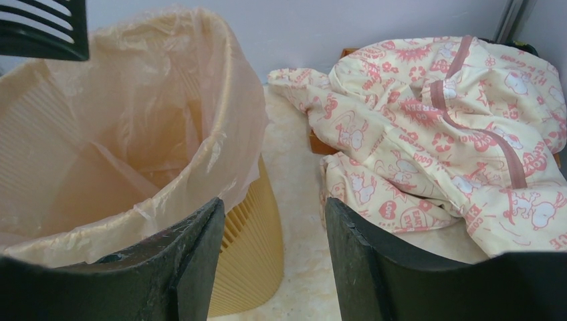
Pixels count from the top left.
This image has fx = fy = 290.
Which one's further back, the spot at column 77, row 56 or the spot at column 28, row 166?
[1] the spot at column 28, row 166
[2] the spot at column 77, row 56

1

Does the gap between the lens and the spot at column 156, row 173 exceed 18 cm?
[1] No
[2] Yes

2

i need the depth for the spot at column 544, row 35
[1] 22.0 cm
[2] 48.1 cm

2

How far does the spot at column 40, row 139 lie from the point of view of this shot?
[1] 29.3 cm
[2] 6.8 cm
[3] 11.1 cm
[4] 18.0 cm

1

